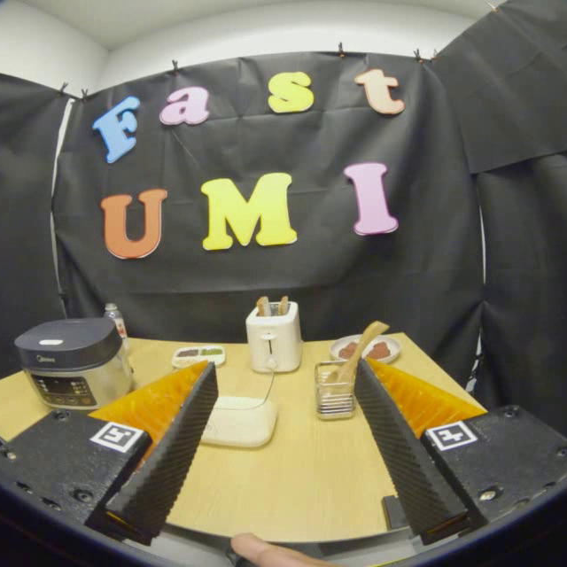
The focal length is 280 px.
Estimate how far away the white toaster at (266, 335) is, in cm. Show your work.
Physical size: about 13.4 cm
Opposite edges: (247, 338), (301, 331)
Size in the image = sqrt((301 - 247)^2 + (338 - 331)^2) = 54 px
Depth = focal length * physical size / size in the image = 280 * 13.4 / 54 = 69.5 cm
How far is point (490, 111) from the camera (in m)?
0.748
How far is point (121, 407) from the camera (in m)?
0.088
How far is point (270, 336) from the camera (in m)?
0.662
